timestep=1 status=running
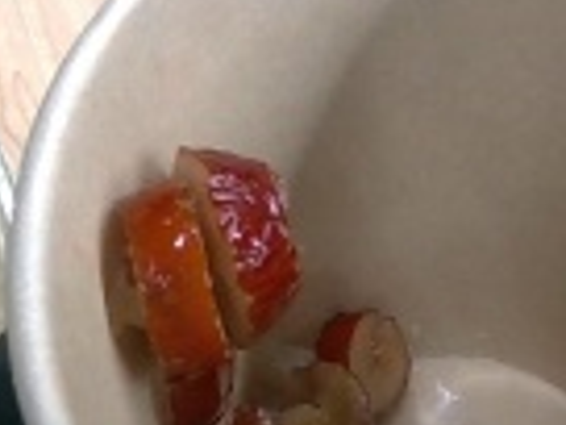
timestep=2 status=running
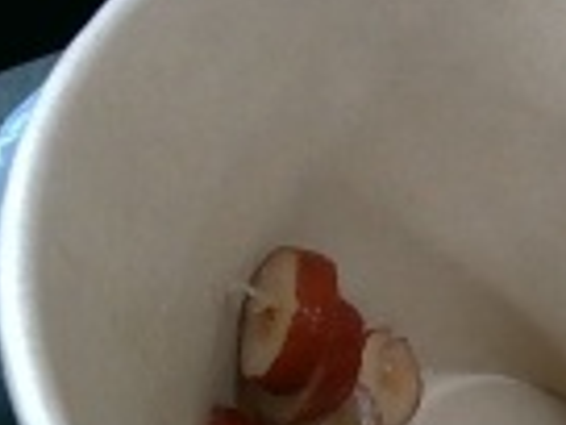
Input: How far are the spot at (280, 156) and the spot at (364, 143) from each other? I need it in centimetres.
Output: 1.6 cm.
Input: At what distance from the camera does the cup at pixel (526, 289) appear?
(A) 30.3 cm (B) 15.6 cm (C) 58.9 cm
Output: B
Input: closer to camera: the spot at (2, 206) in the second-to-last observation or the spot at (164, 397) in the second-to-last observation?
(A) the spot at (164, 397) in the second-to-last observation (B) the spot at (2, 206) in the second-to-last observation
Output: A
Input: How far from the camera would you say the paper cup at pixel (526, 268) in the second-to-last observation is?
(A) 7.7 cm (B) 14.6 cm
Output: B
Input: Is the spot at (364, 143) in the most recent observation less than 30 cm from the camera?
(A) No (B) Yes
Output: B
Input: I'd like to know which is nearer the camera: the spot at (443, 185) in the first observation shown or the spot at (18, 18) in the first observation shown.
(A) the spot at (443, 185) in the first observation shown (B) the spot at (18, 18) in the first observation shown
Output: A
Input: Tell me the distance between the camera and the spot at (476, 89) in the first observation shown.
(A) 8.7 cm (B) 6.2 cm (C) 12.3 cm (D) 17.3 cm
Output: C
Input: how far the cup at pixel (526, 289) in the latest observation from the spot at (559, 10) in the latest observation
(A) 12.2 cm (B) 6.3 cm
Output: B
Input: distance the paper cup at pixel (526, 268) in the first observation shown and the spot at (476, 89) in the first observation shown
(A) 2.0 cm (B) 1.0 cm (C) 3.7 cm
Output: C
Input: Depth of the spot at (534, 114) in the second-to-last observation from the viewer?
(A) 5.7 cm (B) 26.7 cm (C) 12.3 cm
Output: C
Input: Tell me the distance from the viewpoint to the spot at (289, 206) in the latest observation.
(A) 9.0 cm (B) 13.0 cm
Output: B
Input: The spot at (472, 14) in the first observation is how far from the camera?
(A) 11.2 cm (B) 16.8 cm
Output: A
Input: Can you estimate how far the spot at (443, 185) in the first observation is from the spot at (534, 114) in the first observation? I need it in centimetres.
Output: 2.0 cm.
